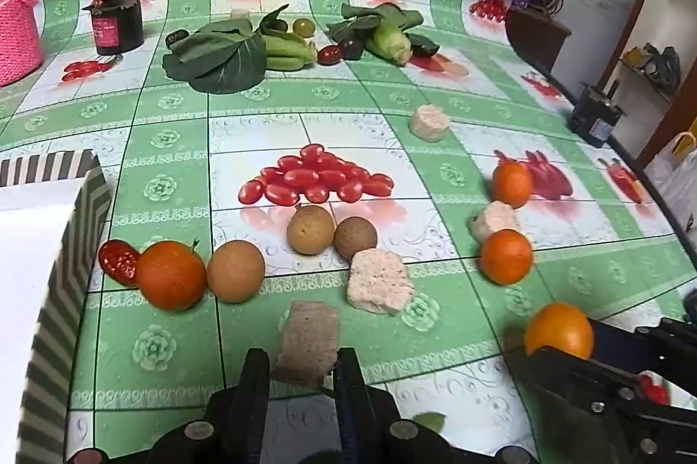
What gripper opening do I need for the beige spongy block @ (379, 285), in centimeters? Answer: 3.0 centimeters
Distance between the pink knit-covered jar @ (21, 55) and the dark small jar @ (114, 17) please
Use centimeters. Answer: 11.9 centimeters
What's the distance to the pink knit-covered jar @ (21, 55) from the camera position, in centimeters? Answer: 27.4 centimeters
